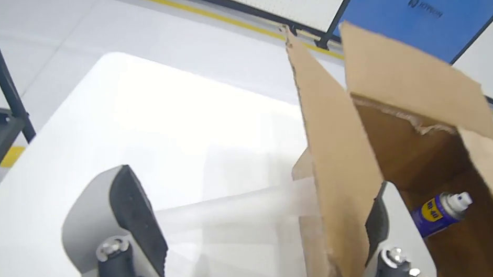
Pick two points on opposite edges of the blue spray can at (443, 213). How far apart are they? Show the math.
Actual size ~ 4.3 cm
Endpoints: (434, 196), (451, 225)
Size in pixels = sqrt((451 - 434)**2 + (225 - 196)**2) = 34 px
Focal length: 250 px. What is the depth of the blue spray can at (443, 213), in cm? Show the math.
Distance from the camera = focal length * actual size / size in pixels = 250 * 4.3 / 34 = 31.6 cm
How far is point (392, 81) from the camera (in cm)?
32.7
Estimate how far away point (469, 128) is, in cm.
35.6
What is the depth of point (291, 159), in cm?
43.7
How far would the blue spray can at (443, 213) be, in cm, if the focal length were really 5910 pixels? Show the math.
Distance from the camera = focal length * actual size / size in pixels = 5910 * 4.3 / 34 = 747.4 cm
